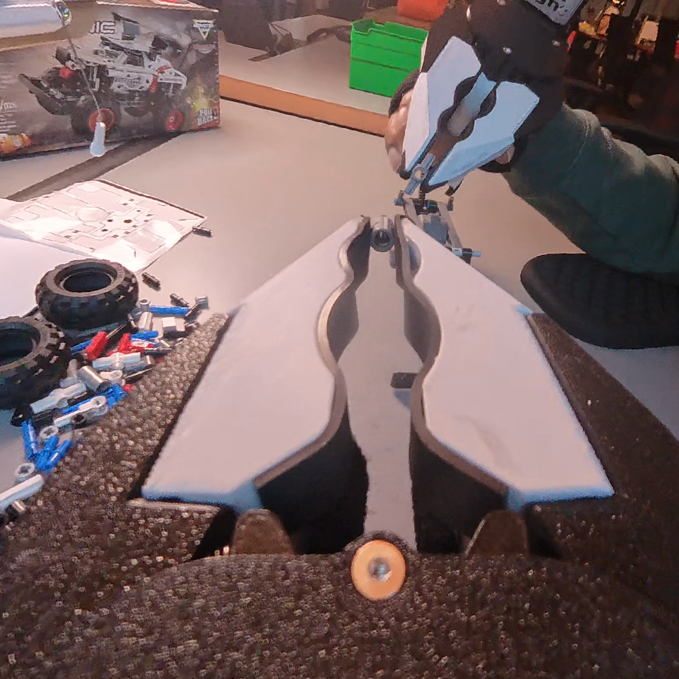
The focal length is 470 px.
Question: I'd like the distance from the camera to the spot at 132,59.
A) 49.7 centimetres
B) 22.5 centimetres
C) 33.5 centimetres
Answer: A

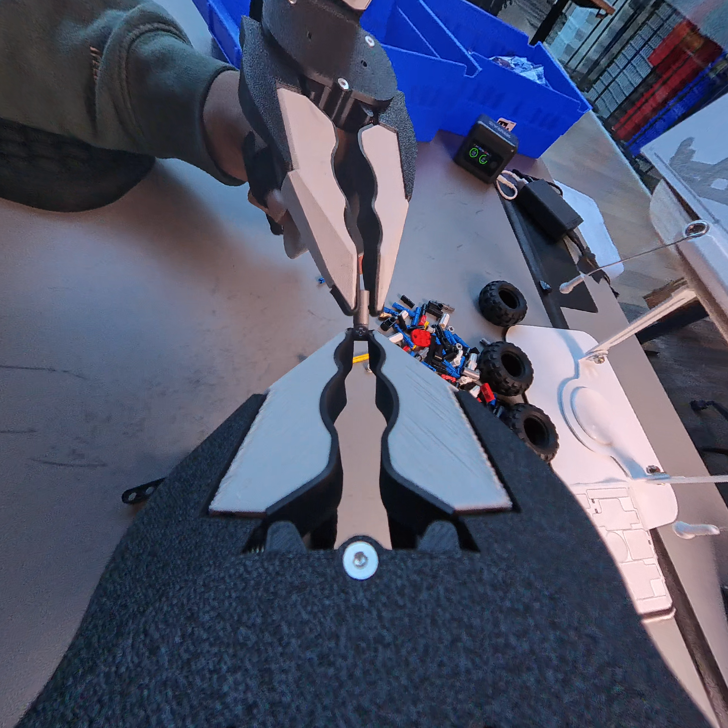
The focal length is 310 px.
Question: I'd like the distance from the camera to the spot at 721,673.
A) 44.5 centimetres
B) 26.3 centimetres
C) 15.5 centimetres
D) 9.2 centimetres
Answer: B

